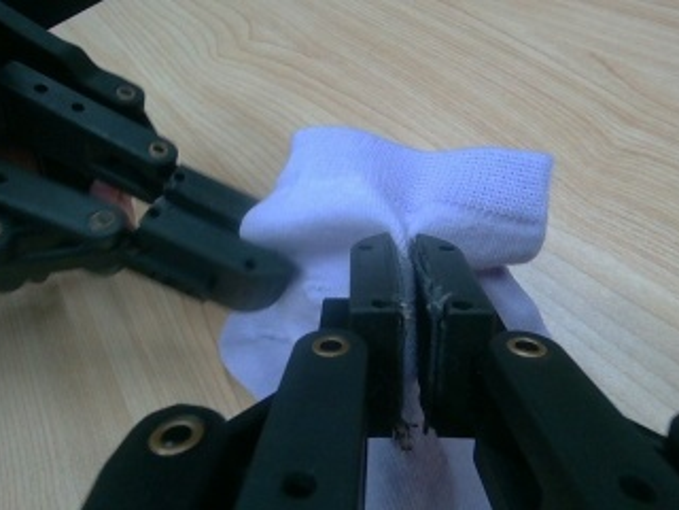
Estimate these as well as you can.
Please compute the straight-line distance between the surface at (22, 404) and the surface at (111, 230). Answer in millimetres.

123 millimetres

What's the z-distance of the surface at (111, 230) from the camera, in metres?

0.120 metres

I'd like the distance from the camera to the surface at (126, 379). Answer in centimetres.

18.7 centimetres

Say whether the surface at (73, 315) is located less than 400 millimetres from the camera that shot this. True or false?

true

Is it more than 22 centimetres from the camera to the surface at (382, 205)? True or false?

false

